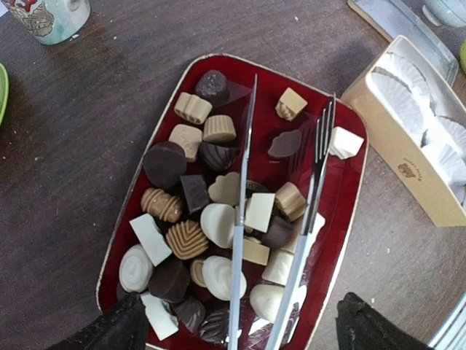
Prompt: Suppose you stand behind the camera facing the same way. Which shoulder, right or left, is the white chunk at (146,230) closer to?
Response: Left.

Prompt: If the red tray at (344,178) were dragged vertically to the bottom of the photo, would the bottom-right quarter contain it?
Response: Yes.

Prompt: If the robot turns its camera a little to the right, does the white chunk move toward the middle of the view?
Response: No.

